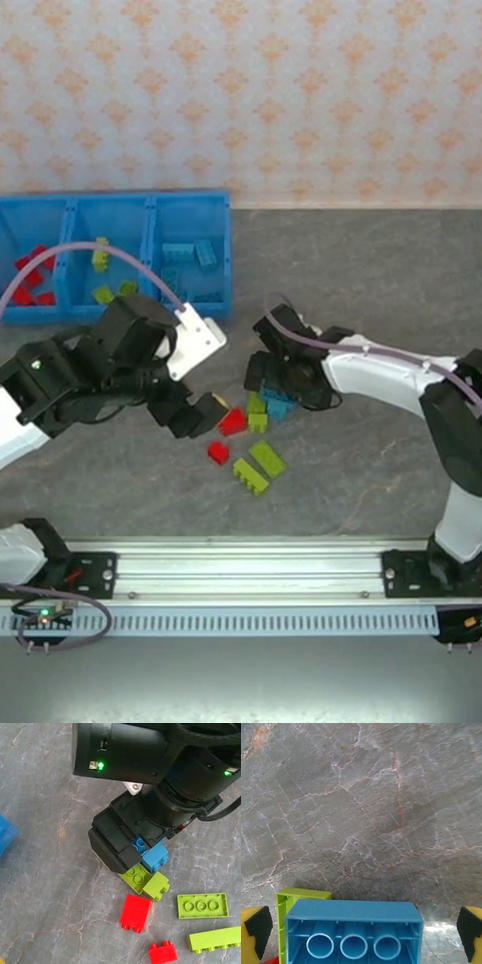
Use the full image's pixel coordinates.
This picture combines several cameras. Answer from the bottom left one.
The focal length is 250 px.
Measure longest side of the smaller red brick at (163, 953).
A: 3.3 centimeters B: 5.9 centimeters
A
Do you know how wide the smaller red brick at (163, 953) is?
2.1 centimeters
Please estimate how far the long lime brick at (217, 939) lies from the blue brick at (155, 855).
A: 7.7 centimeters B: 4.6 centimeters C: 13.0 centimeters
C
